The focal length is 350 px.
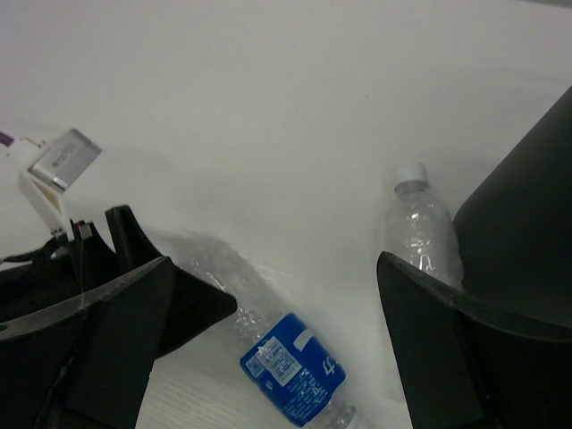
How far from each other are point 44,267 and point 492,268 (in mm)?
308

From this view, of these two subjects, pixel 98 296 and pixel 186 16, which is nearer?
pixel 98 296

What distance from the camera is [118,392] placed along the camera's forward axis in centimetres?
10.1

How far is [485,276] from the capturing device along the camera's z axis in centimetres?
26.8

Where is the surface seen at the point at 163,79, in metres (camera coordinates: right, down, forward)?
(-0.158, -0.174, 0.445)

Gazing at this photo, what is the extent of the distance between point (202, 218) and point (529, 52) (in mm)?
421

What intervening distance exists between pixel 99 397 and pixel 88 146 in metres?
0.196

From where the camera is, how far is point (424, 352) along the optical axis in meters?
0.100

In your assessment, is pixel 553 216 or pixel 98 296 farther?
pixel 553 216

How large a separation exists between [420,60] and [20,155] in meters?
0.410

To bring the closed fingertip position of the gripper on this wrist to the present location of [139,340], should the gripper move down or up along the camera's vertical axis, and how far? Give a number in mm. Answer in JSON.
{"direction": "down", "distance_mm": 21}

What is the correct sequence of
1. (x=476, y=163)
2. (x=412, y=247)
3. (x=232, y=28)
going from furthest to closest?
(x=232, y=28), (x=476, y=163), (x=412, y=247)

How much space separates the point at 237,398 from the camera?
31.9 centimetres

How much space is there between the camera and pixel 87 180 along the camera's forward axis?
0.408 metres

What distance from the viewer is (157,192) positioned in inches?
15.52

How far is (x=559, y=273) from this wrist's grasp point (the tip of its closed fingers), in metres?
0.158

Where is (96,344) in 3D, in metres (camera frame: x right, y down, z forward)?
(-0.049, 0.033, 0.090)

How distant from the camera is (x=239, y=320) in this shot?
1.118 feet

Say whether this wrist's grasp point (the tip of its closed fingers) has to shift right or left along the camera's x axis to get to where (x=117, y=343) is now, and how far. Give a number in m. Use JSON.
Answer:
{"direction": "left", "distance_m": 0.043}

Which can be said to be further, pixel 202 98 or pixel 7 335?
pixel 202 98

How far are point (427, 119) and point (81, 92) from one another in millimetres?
430

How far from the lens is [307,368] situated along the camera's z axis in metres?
0.264

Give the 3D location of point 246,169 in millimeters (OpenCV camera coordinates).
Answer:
(-46, -53, 393)

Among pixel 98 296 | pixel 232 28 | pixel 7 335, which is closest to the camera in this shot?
pixel 7 335

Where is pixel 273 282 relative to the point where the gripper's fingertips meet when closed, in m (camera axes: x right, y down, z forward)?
(-0.008, 0.046, 0.200)

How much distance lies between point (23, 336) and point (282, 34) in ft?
1.520

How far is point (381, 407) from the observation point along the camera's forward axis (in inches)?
12.00
